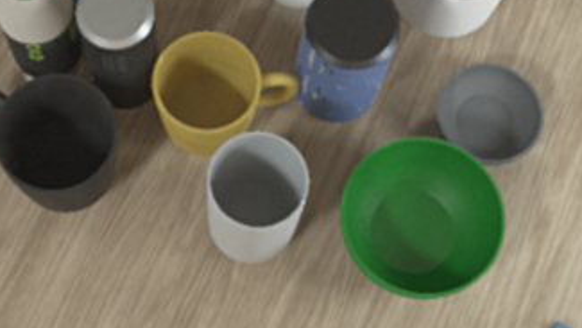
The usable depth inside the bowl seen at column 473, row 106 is 2.0 cm.
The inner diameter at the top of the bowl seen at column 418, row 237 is 11.1 cm.
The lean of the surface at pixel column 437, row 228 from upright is 90 deg.
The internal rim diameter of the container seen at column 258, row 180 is 6.4 cm.
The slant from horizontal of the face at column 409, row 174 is 47 deg.
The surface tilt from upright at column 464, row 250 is 45 deg.
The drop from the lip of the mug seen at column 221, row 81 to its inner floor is 6.9 cm.
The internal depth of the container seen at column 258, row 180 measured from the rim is 11.1 cm.
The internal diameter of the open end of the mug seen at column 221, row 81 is 7.2 cm.
